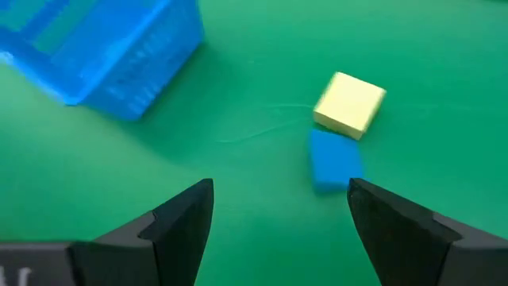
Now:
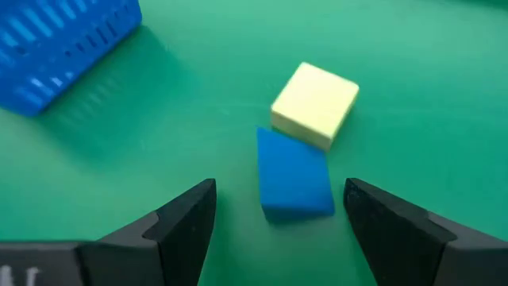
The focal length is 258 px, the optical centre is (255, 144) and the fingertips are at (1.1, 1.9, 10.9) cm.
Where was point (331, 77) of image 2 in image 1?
[361, 84]
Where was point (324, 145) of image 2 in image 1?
[357, 136]
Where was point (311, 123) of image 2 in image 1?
[346, 121]
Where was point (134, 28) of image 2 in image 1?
[197, 45]
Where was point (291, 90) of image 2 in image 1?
[330, 96]
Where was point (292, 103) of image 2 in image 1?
[331, 106]
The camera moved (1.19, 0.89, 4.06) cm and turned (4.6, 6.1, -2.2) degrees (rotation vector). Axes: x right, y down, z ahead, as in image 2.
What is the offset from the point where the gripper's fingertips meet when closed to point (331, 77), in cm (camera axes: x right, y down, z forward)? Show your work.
Same point in image 1: (361, 84)
Lens distortion: small
With the camera's turn undone = (361, 84) rotated by (-4.6, -6.1, 2.2) degrees = (331, 111)
Parallax in y = 111 - 77 = 34 px
Pixels from centre = 111 - 144 = -33 px
Depth = (focal length · move down - pixels from centre · move ahead) / parallax = (258 · 0.89 - (-33) · 4.06) / 34 = (229.62 - (-133.98)) / 34 = 363.6 / 34 = 10.7 cm
Right of the camera = (x - centre x) · depth / focal length = (331 - 255) · 10.7 / 258 = 3.2 cm
Down from the camera = (y - centre y) · depth / focal length = (77 - 144) · 10.7 / 258 = -2.8 cm
From the fingertips = (right, down, depth) - fingertips = (3.2, -2.8, 10.7) - (1.1, 1.9, 10.9) = (2.1, -4.7, -0.2) cm
Between the fingers? no
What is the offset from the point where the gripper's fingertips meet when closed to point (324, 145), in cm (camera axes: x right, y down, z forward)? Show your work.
Same point in image 1: (357, 136)
Lens distortion: small
With the camera's turn undone = (357, 136) rotated by (-4.6, -6.1, 2.2) degrees = (326, 160)
Parallax in y = 160 - 145 = 15 px
Pixels from centre = 160 - 144 = 16 px
Depth = (focal length · move down - pixels from centre · move ahead) / parallax = (258 · 0.89 - 16 · 4.06) / 15 = (229.62 - 64.96) / 15 = 164.66 / 15 = 11.0 cm
Right of the camera = (x - centre x) · depth / focal length = (324 - 255) · 11.0 / 258 = 2.9 cm
Down from the camera = (y - centre y) · depth / focal length = (145 - 144) · 11.0 / 258 = 0.0 cm
From the fingertips = (right, down, depth) - fingertips = (2.9, 0.0, 11.0) - (1.1, 1.9, 10.9) = (1.8, -1.9, 0.1) cm
Between the fingers? maybe
